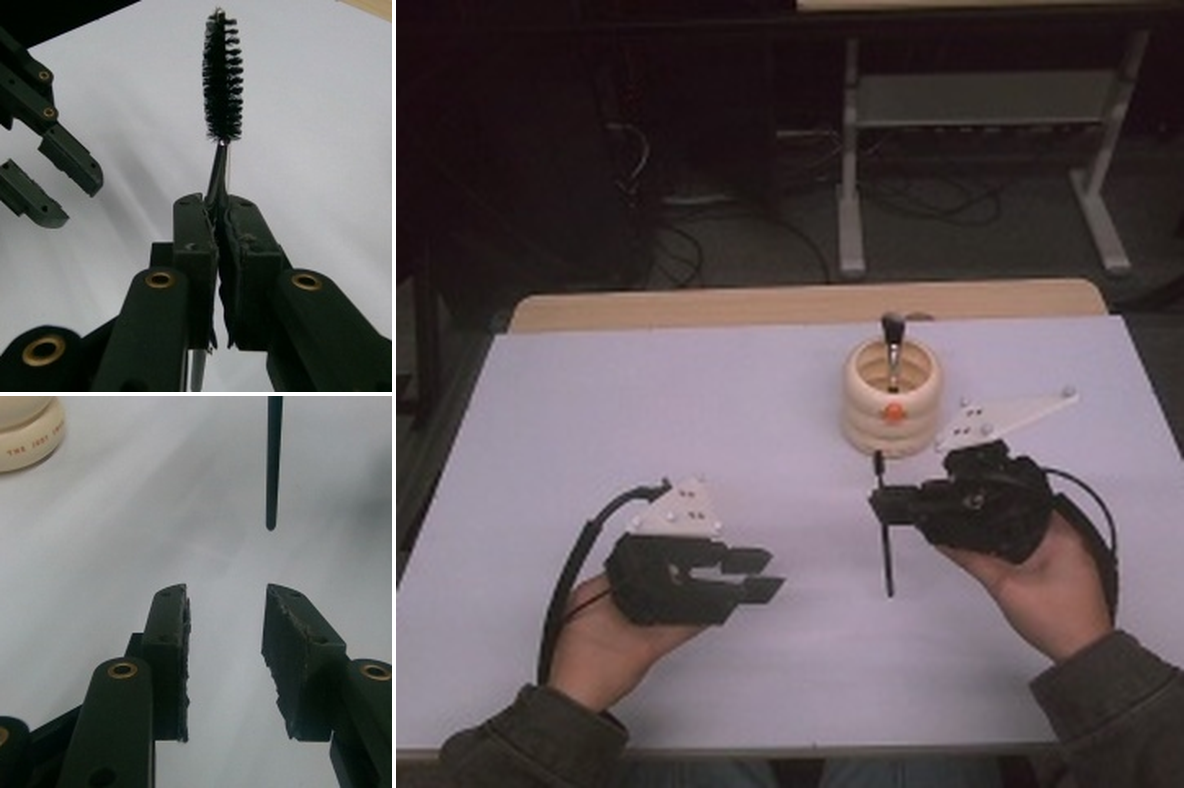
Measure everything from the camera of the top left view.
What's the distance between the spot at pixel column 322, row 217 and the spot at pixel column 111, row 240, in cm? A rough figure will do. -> About 16 cm apart.
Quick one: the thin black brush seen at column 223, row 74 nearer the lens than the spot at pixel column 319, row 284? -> no
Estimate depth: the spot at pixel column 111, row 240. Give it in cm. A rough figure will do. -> Depth: 28 cm.
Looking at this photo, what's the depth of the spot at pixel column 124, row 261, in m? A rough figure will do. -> Looks like 0.27 m.
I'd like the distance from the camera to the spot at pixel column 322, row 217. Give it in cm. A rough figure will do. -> The depth is 27 cm.
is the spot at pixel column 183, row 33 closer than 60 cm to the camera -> yes
